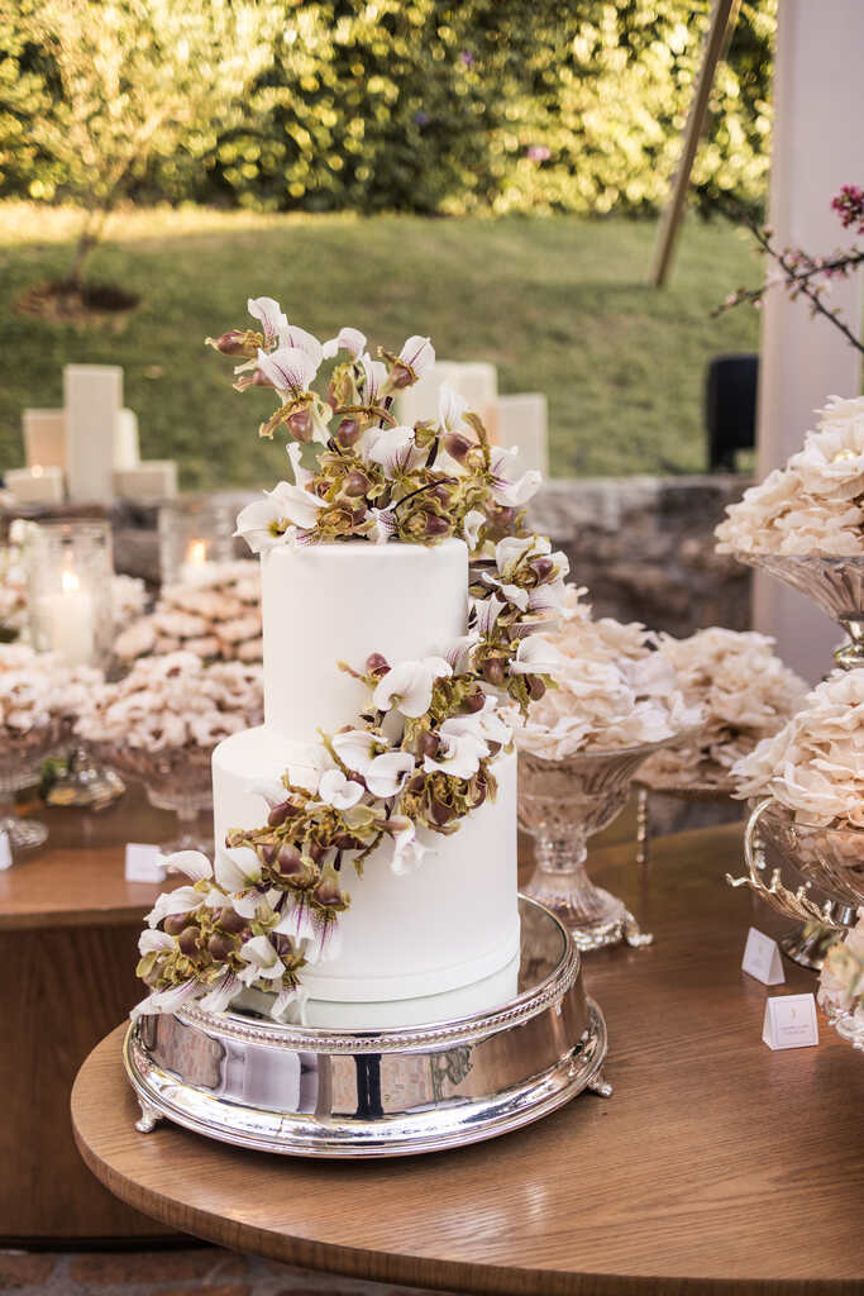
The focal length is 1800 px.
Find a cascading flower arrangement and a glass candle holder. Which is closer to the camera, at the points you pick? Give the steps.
Cascading flower arrangement: pixel (404, 706), depth ≈ 124.4 cm
Glass candle holder: pixel (70, 590), depth ≈ 208.1 cm
Compare the depths: 124.4 < 208.1
Closer to the camera: cascading flower arrangement
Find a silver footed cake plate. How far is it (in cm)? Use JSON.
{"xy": [383, 1065], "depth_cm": 124.4}
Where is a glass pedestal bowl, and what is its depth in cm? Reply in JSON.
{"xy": [569, 830], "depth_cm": 160.6}
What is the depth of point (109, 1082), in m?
1.346
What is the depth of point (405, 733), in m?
1.250
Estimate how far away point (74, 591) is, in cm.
208.4
